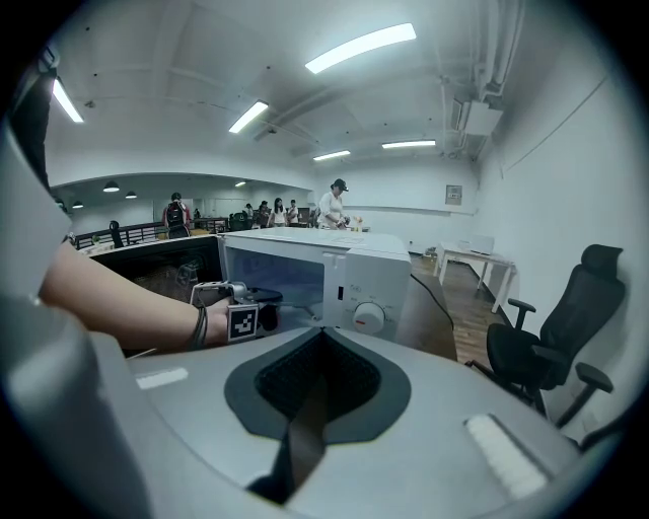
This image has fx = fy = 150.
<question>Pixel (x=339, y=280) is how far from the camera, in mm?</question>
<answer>Roughly 237mm from the viewpoint.</answer>
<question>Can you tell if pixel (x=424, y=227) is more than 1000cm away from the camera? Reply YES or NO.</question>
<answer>NO</answer>
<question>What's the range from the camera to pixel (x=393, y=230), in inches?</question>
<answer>Around 182.7in.</answer>
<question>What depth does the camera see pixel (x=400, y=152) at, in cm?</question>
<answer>That's 390.6cm.</answer>
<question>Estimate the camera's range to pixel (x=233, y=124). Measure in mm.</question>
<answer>Around 2185mm.</answer>
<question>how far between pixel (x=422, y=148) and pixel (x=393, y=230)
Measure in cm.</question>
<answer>About 261.4cm apart.</answer>
